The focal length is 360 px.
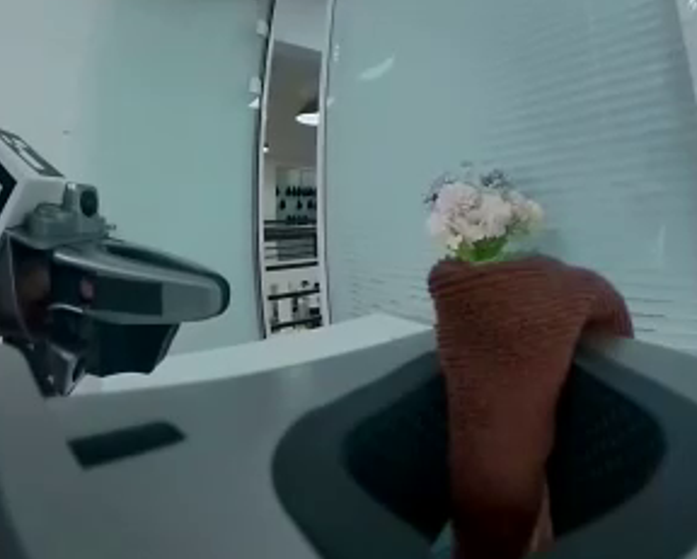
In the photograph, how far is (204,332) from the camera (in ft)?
6.865

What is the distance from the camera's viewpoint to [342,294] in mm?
1246

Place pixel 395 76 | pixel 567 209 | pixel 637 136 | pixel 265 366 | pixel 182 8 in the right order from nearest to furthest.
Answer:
pixel 637 136
pixel 567 209
pixel 265 366
pixel 395 76
pixel 182 8

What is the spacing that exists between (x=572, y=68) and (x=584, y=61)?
0.082 ft

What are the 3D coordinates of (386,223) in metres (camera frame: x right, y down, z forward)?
(0.093, -0.141, 0.974)

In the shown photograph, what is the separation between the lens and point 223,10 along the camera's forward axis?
185.5 centimetres

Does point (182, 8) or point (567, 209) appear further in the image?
point (182, 8)

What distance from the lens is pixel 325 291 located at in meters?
1.336

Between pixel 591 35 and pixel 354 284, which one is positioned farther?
pixel 354 284

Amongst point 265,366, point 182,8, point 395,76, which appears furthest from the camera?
point 182,8

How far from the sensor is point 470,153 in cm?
67.0

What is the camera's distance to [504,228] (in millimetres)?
499

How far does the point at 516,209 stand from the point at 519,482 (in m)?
0.477

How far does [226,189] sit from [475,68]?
170.1cm

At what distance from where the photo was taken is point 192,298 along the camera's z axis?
0.244 m

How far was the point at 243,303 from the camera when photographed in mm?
2170

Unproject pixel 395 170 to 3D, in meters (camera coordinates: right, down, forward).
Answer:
(0.107, -0.266, 0.903)

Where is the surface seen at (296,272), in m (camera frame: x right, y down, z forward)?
(-0.350, -0.045, 2.705)

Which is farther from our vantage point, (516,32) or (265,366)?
(265,366)

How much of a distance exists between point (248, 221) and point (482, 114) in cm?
171.1

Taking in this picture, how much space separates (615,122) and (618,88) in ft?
0.177

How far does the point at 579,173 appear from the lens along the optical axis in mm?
469

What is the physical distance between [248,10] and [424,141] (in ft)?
6.051
